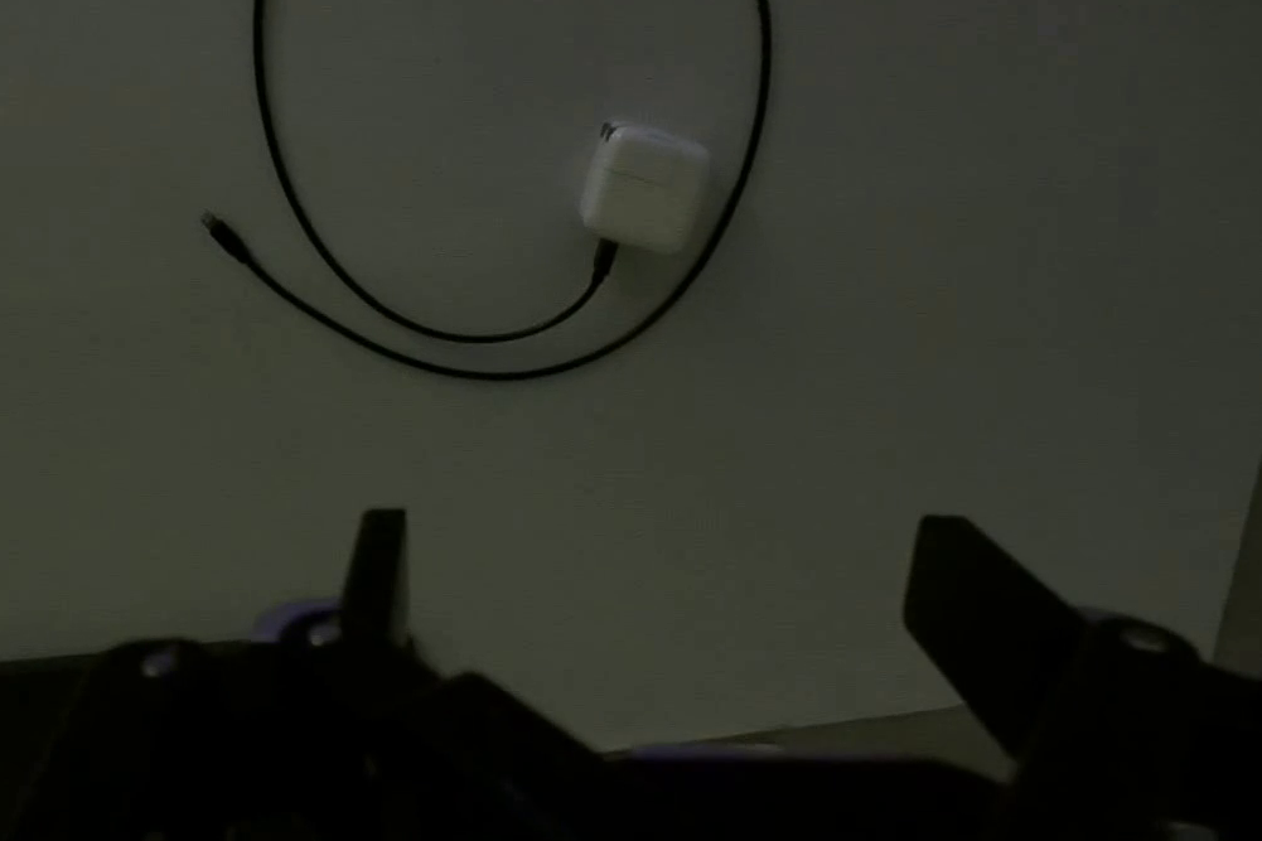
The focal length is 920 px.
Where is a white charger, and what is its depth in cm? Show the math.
Pixel: (647, 172)
Opposite edges: (626, 244), (662, 131)
Apparent span = √((662 − 626)² + (244 − 131)²) = 119 px
Physical span ≈ 4.7 cm
Depth = focal length × physical span ÷ apparent span = 920 × 4.7 ÷ 119 = 36.3 cm
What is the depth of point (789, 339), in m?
0.439
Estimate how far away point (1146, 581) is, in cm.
50.9
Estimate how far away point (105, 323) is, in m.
0.427
